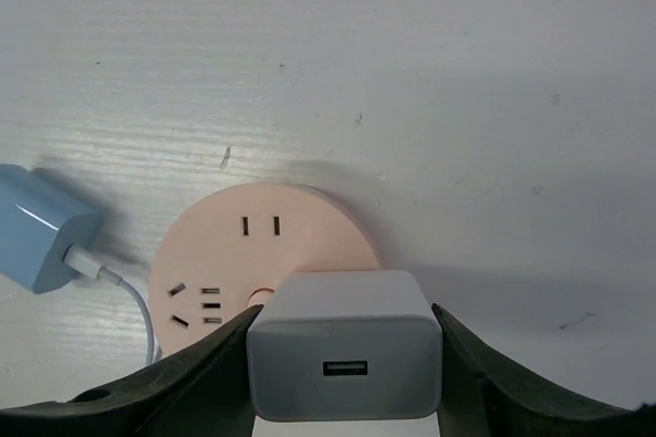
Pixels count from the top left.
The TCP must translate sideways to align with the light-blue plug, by 12.8 cm left.
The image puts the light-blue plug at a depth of 17.8 cm.
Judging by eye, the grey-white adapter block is 11.4 cm from the camera.
